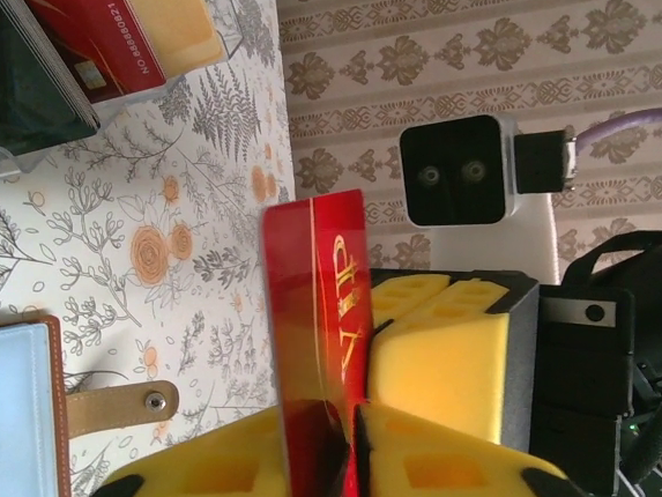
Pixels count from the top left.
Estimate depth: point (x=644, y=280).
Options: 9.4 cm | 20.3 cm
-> 20.3 cm
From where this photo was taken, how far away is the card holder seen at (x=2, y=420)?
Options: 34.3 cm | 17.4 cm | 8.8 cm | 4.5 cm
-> 17.4 cm
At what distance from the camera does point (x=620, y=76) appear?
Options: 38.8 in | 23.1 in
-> 23.1 in
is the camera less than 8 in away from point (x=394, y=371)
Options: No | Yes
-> Yes
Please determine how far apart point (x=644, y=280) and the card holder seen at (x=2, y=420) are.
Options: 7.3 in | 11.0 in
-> 11.0 in
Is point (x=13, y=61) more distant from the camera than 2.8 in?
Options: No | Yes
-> Yes
